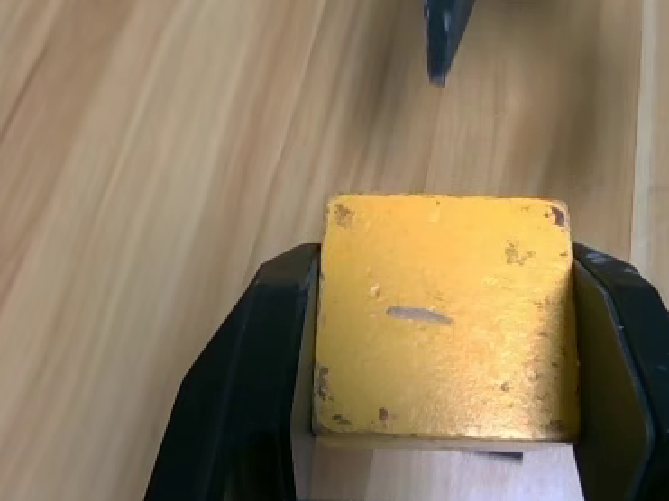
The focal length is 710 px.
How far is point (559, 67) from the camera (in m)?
0.297
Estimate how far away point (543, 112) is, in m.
0.288
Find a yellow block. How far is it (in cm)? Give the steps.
Pixel: (448, 345)
Opposite edges: (446, 197), (446, 444)
Span in the image = 444 - 197 = 247 px
True span ≈ 3.7 cm
Distance = focal length * true span / span in the image = 710 * 3.7 / 247 = 10.6 cm
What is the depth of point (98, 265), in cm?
25.6
